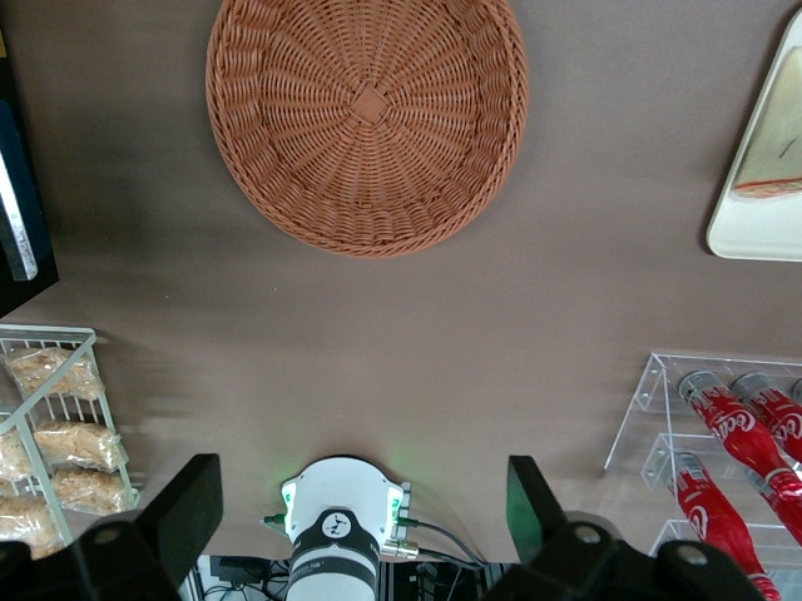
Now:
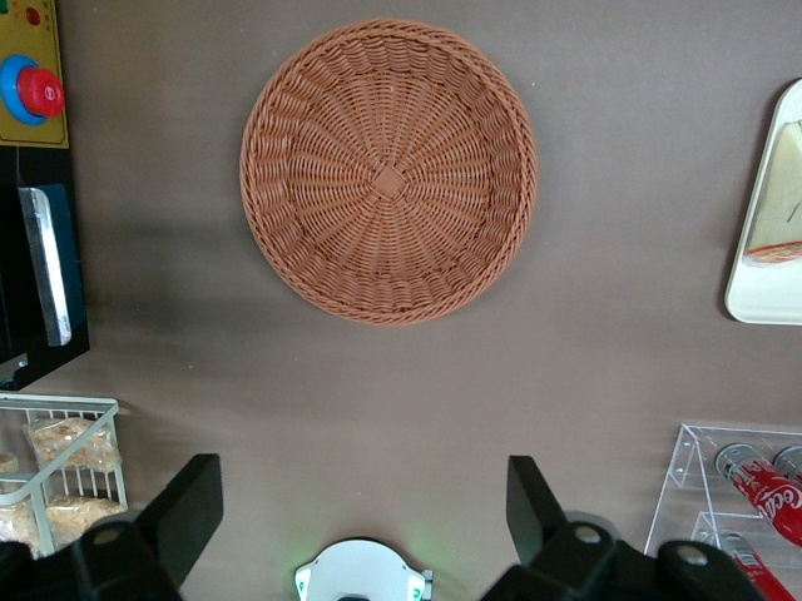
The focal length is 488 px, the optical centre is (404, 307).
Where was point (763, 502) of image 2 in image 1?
[717, 425]
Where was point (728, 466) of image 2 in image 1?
[690, 391]
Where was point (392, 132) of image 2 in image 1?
[373, 47]
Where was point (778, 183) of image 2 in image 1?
[776, 114]
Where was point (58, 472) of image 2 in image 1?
[42, 400]
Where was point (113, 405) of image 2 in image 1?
[90, 334]
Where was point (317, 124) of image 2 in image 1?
[290, 36]
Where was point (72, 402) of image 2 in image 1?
[47, 331]
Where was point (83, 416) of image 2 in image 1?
[60, 346]
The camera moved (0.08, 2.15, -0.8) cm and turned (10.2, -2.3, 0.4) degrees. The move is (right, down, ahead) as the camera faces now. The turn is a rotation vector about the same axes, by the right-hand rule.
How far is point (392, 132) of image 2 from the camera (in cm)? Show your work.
In image 1: (373, 47)
Lens distortion: small
Without the rotation = (373, 47) rotated by (-10.2, 2.3, -0.4) degrees = (393, 150)
Shift in y = 150 - 132 = 18 px
Pixels from centre = 150 - 307 = -157 px
Depth = (focal length * move down - pixels from centre * move ahead) / shift = (488 * 2.15 - (-157) * (-0.8)) / 18 = (1049.2 - 125.6) / 18 = 923.6 / 18 = 51.3 cm
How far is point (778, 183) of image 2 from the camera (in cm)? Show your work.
In image 1: (776, 114)
Lens distortion: small
Without the rotation = (776, 114) rotated by (-10.2, 2.3, -0.4) degrees = (786, 202)
Shift in y = 202 - 183 = 19 px
Pixels from centre = 202 - 307 = -105 px
Depth = (focal length * move down - pixels from centre * move ahead) / shift = (488 * 2.15 - (-105) * (-0.8)) / 19 = (1049.2 - 84) / 19 = 965.2 / 19 = 50.8 cm
